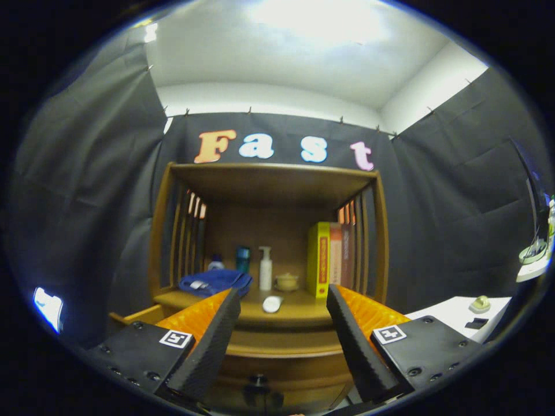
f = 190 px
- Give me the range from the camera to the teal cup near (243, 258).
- Approx. 74.3 cm
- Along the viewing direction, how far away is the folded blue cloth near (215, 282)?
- Approx. 57.0 cm
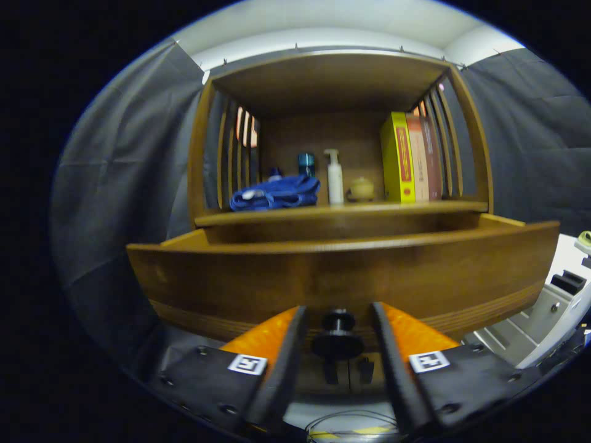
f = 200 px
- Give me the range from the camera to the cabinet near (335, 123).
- Approx. 71.1 cm
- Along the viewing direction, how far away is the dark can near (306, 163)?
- Approx. 69.0 cm
